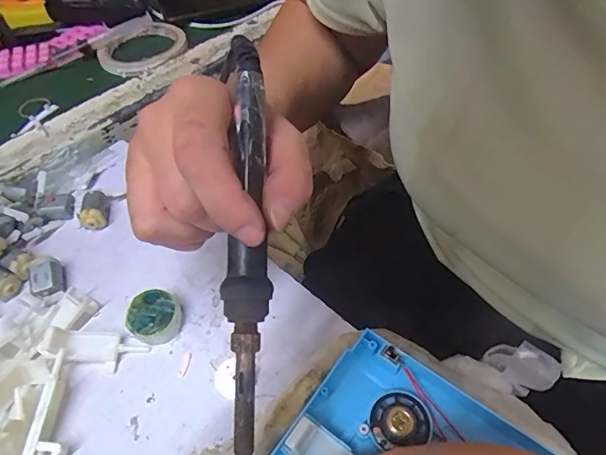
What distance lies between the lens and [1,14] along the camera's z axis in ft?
1.591

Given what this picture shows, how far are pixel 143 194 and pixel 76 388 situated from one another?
146 mm

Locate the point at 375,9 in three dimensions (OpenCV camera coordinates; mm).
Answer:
(48, -146, 291)

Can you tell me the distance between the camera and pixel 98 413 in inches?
10.11

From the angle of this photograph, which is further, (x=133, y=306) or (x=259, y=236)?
(x=133, y=306)

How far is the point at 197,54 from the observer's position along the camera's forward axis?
0.471m

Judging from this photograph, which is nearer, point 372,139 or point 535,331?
point 535,331

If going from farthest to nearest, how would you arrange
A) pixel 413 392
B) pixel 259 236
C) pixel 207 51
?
1. pixel 207 51
2. pixel 413 392
3. pixel 259 236

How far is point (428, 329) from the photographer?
1.137 feet

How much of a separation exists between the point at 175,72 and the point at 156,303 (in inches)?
10.78

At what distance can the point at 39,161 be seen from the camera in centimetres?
37.3

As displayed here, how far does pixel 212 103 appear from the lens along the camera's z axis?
18.5cm

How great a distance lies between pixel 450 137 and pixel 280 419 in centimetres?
17.0

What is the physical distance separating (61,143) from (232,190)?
0.942 feet

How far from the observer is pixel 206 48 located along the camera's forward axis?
0.475m

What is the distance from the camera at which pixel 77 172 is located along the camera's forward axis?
0.371 meters

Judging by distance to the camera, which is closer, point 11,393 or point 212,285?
point 11,393

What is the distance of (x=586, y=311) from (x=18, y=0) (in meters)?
0.653

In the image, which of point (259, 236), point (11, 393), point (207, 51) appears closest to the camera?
point (259, 236)

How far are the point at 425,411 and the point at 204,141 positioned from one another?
0.166 m

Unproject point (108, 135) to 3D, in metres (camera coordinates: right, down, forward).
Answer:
(-0.181, -0.085, 0.406)

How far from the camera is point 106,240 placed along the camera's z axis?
0.338 metres

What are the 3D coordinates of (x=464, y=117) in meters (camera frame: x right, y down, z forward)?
(0.084, -0.058, 0.228)
